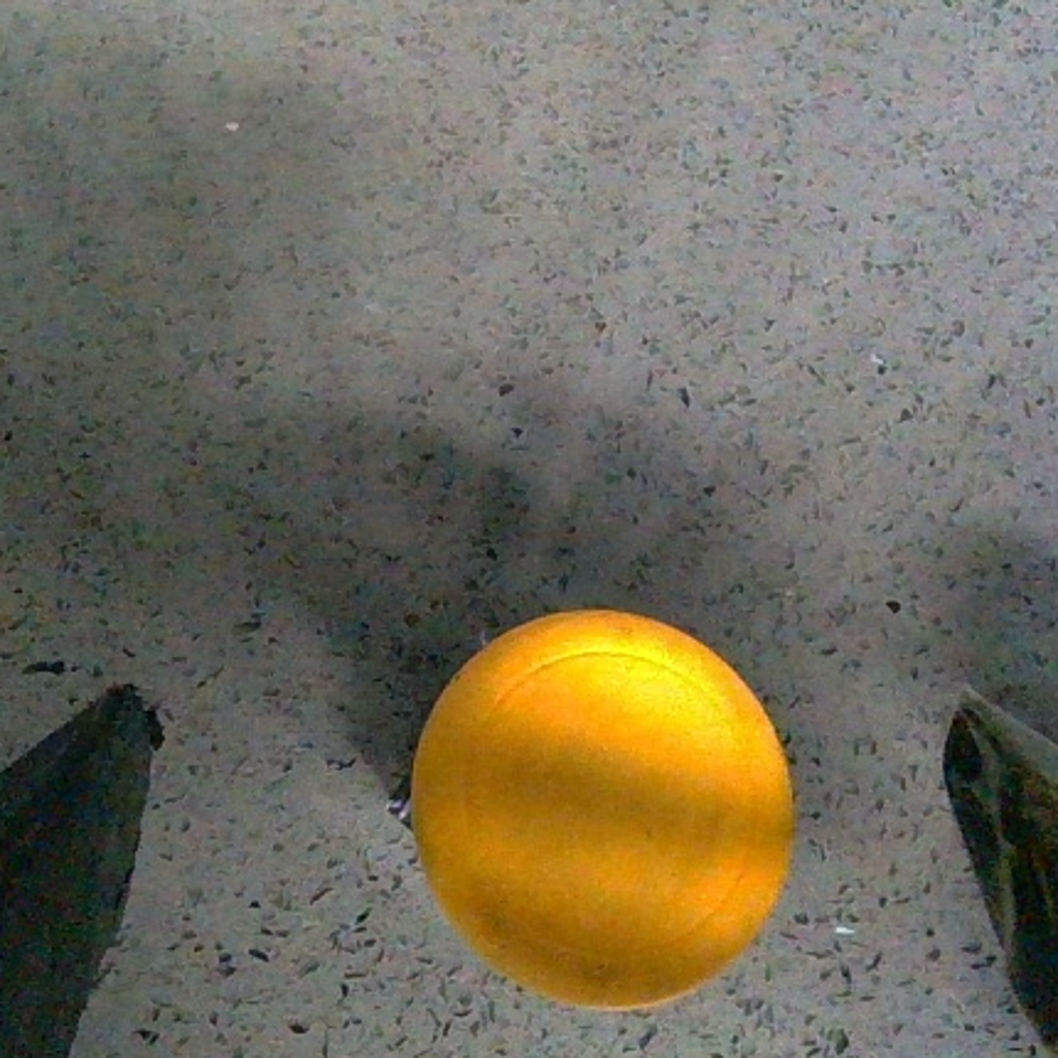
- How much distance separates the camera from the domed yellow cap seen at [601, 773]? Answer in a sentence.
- In camera coordinates, the domed yellow cap seen at [601, 773] has a depth of 9.2 centimeters.
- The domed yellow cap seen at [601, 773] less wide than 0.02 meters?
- nope
